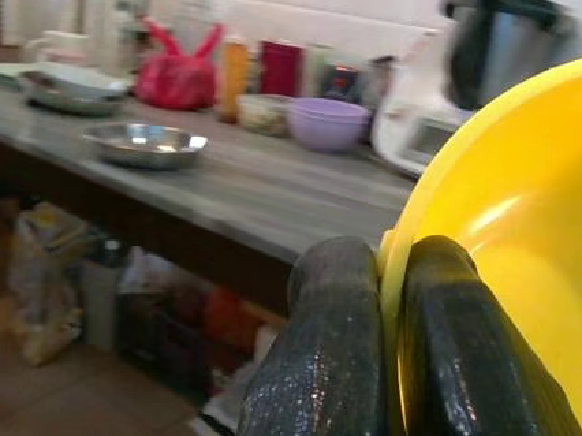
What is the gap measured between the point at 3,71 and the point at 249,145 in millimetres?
545

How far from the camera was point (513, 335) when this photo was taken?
0.219 ft

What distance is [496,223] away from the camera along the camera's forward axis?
0.128 metres

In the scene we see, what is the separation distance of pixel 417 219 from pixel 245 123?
98.0 centimetres

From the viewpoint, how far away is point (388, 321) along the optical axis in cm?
8.5

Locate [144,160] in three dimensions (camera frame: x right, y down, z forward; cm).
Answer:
(-18.0, -7.1, 69.8)

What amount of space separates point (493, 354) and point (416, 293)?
0.016 meters

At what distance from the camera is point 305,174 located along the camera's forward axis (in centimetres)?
82.7

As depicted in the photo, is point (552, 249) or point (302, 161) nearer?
point (552, 249)

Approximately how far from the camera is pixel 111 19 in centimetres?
130.9

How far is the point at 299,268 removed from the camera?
0.287ft

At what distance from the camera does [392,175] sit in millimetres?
897

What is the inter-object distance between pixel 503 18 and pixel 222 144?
0.482 meters

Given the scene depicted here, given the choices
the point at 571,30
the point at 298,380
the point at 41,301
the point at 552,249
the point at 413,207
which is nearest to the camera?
the point at 298,380

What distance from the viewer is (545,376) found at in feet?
0.209

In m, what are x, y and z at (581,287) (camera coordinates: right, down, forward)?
(0.072, 0.017, 0.132)

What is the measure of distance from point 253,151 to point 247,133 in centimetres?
14.2

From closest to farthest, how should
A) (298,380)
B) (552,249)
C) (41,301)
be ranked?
(298,380) → (552,249) → (41,301)

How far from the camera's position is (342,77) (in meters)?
1.167

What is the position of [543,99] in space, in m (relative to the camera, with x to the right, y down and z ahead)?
(0.046, -0.022, 0.100)

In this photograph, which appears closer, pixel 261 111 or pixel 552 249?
pixel 552 249

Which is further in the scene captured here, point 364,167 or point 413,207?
point 364,167
